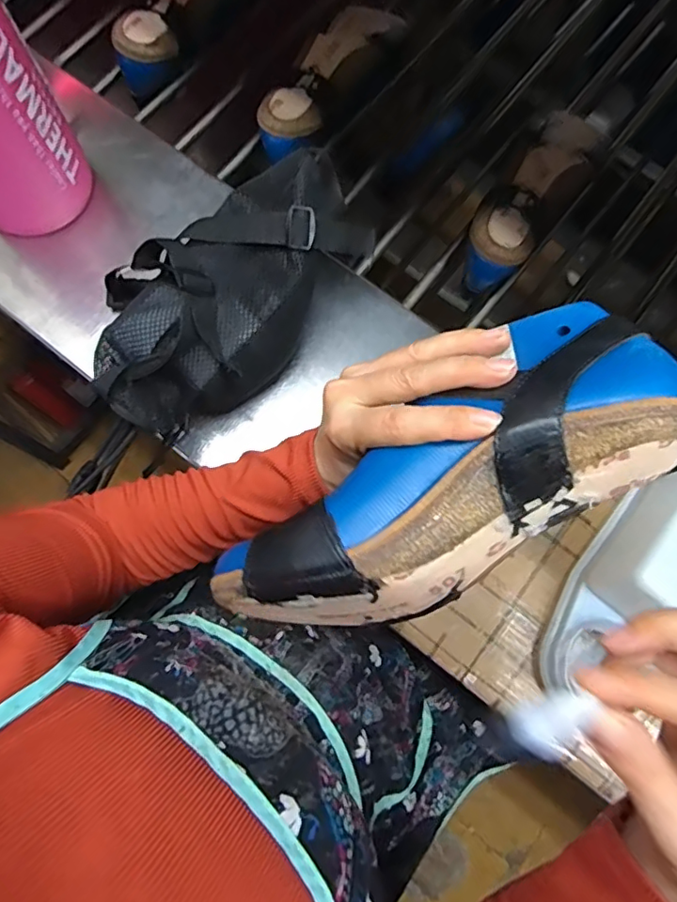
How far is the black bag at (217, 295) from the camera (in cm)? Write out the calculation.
Opposite edges: (95, 391), (368, 227)
Actual size ≈ 26.5 cm
Size in pixels = sqrt((368 - 95)^2 + (391 - 227)^2) = 318 px
Focal length ≈ 550 px
Distance from the camera = focal length * actual size / size in pixels = 550 * 26.5 / 318 = 45.8 cm
